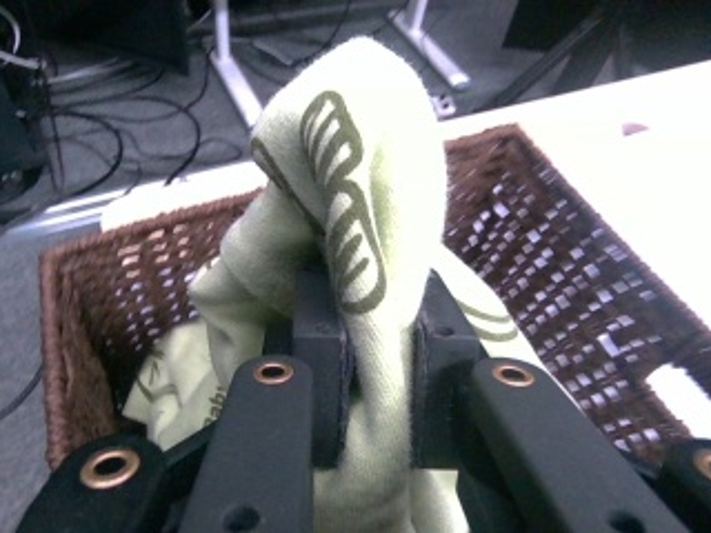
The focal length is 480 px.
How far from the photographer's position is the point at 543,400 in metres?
0.068

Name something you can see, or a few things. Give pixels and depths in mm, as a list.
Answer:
- cloth (349, 189): 78 mm
- basket (561, 234): 278 mm

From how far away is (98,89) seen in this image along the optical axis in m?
1.417

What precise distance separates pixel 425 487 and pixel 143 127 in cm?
147.9

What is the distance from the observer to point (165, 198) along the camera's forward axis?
1.238 ft

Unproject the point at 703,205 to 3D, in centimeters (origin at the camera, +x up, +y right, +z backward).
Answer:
(5.5, 31.3, -45.7)

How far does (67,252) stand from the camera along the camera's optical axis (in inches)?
7.46

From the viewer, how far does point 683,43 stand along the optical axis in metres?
1.446

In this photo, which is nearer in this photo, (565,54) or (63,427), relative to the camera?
(63,427)

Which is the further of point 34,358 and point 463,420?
point 34,358

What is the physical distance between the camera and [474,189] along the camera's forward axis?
31.4 centimetres

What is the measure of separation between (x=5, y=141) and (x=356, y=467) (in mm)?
1311

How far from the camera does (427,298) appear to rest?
90 mm

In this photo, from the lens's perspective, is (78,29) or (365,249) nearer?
(365,249)

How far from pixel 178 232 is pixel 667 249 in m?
0.393

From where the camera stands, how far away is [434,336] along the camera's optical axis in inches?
3.11

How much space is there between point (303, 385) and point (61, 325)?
0.485 ft

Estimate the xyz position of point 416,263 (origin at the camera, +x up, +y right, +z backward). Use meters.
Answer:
(0.001, 0.010, -0.083)
